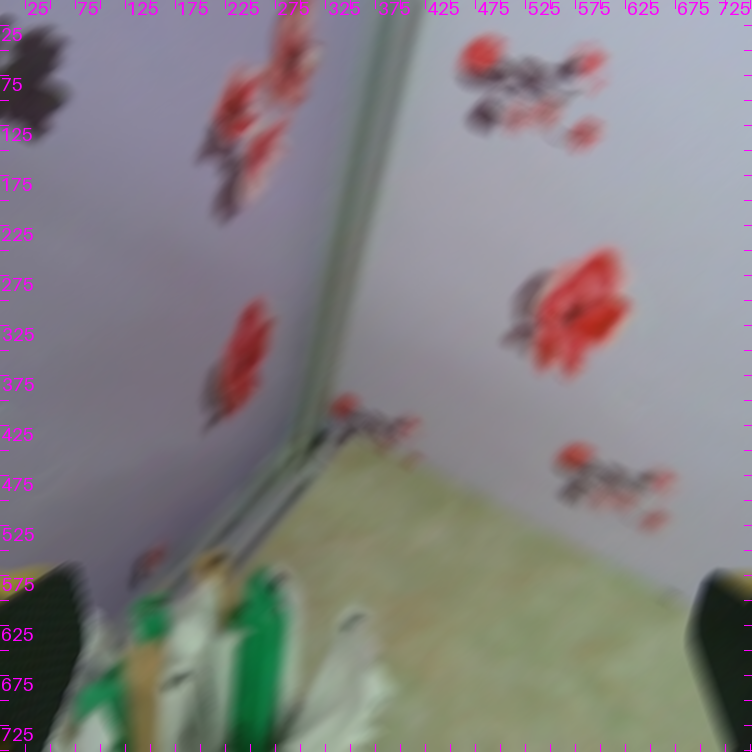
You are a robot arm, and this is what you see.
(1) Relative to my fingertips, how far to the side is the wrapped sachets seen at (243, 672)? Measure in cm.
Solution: Left by 6.8 cm.
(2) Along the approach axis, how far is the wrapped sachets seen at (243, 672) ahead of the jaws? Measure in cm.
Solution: 11.8 cm.
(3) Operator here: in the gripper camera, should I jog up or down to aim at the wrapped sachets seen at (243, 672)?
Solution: Down.
